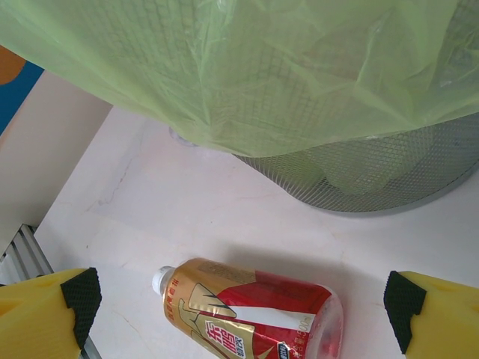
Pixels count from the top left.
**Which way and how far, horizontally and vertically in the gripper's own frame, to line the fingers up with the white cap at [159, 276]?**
It's 8.2 cm to the left and 14.6 cm down.

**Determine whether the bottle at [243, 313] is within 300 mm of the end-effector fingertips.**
Yep.

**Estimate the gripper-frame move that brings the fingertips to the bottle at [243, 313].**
Using the gripper's own axes, the move from the fingertips to the bottle at [243, 313] is 0.2 cm to the right, 10.1 cm down and 7.0 cm forward.

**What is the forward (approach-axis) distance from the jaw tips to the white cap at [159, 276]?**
Approx. 14.8 cm.

